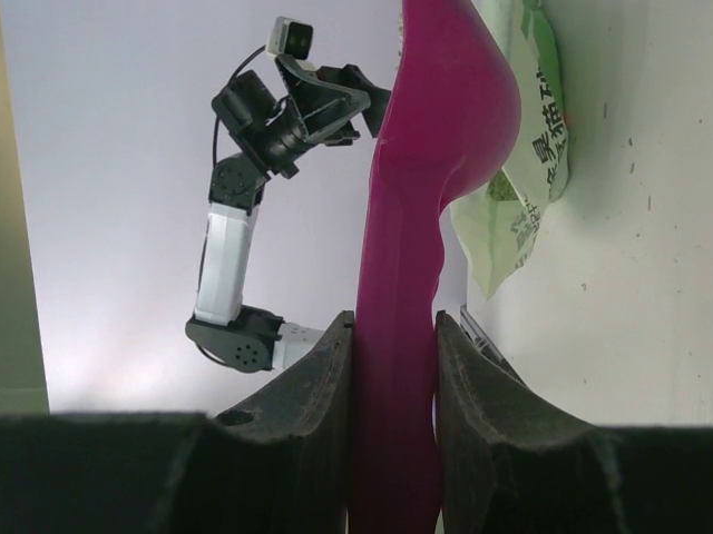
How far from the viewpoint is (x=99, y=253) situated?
3.534 ft

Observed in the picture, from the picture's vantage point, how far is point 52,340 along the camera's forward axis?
3.659 ft

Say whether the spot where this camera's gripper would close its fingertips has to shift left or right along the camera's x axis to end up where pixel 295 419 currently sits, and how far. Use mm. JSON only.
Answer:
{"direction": "left", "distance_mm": 22}

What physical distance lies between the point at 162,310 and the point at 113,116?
41.7 cm

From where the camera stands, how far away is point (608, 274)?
1.185ft

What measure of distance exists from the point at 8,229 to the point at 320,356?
4.621ft

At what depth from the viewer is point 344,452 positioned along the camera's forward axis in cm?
10.1

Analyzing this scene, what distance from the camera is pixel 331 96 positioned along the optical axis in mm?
515

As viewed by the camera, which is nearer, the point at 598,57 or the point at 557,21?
the point at 598,57

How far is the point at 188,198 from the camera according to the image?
104.9cm

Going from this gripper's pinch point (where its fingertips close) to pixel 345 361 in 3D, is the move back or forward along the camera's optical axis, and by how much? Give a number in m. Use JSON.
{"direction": "back", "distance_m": 0.043}

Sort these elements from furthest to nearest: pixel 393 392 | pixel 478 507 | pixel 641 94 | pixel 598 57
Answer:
pixel 598 57, pixel 641 94, pixel 393 392, pixel 478 507

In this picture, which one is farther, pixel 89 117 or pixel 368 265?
pixel 89 117

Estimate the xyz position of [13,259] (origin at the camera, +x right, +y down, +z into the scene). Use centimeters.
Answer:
(-83.5, -1.8, 125.1)

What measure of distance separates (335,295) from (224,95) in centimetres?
54.7

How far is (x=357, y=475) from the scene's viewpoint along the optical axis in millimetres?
113

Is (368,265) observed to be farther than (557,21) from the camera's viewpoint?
No

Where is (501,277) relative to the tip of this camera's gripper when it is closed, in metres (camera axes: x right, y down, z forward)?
(0.109, -0.008, 0.243)

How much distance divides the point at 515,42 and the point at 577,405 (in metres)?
0.317

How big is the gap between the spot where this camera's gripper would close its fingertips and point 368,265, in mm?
27

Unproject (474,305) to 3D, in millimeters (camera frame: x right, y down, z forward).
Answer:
(239, 78, 956)

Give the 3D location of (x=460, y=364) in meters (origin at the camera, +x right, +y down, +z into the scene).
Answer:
(0.022, 0.021, 0.100)

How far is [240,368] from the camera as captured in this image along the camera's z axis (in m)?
0.721

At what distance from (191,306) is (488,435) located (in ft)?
3.591

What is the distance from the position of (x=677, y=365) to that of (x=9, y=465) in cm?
32.3

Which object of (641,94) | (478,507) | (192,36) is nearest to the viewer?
(478,507)

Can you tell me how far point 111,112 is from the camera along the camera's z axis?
102.9 centimetres
